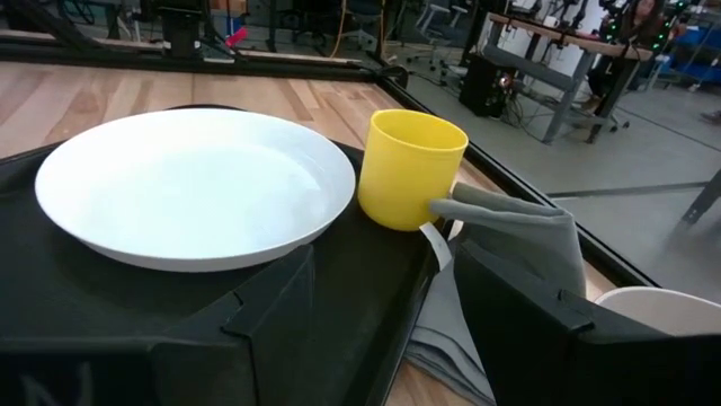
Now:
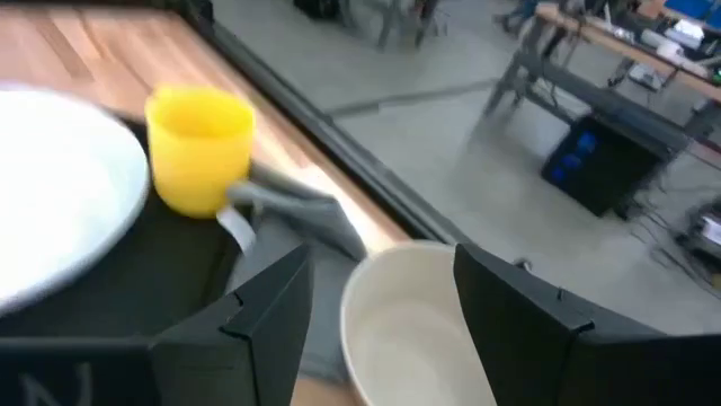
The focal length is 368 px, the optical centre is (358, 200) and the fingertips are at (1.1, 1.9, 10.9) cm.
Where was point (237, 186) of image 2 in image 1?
[441, 200]
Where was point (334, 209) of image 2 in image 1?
[563, 220]
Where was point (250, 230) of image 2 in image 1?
[447, 250]
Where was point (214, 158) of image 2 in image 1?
[423, 168]
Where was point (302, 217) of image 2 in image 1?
[516, 230]
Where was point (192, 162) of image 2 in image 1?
[400, 172]
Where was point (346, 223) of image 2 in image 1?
[573, 243]
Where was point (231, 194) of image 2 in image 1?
[434, 207]
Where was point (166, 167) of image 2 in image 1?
[373, 177]
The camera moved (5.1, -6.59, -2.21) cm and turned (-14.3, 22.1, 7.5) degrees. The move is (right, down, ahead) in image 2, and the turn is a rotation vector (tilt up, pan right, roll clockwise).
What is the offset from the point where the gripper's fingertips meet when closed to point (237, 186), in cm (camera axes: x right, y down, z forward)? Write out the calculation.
Same point in image 1: (441, 200)
Lens distortion: small
Without the rotation = (441, 200) rotated by (14.3, -22.1, -7.5) degrees = (290, 104)
Disparity in y = 104 - 186 = -82 px
Pixels from centre = 104 - 200 = -96 px
Depth = (focal length * move down - pixels from centre * move ahead) / disparity = (368 * (-6.59) - (-96) * (-2.21)) / (-82) = (-2425.12 - 212.16) / (-82) = -2637.28 / (-82) = 32.2 cm
Right of the camera = (x - centre x) * depth / focal length = (237 - 358) * 32.2 / 368 = -10.6 cm
Down from the camera = (y - centre y) * depth / focal length = (186 - 200) * 32.2 / 368 = -1.2 cm
Offset = (right, down, depth) - fingertips = (-10.6, -1.2, 32.2) - (1.1, 1.9, 10.9) = (-11.7, -3.1, 21.3) cm
Between the fingers? no
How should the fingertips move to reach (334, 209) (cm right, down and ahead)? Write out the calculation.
Same point in image 1: (563, 220)
Lens distortion: small
Without the rotation = (563, 220) rotated by (14.3, -22.1, -7.5) degrees = (401, 114)
Disparity in y = 114 - 209 = -95 px
Pixels from centre = 114 - 200 = -86 px
Depth = (focal length * move down - pixels from centre * move ahead) / disparity = (368 * (-6.59) - (-86) * (-2.21)) / (-95) = (-2425.12 - 190.06) / (-95) = -2615.18 / (-95) = 27.5 cm
Right of the camera = (x - centre x) * depth / focal length = (334 - 358) * 27.5 / 368 = -1.8 cm
Down from the camera = (y - centre y) * depth / focal length = (209 - 200) * 27.5 / 368 = 0.7 cm
Offset = (right, down, depth) - fingertips = (-1.8, 0.7, 27.5) - (1.1, 1.9, 10.9) = (-2.9, -1.2, 16.6) cm
Between the fingers? no
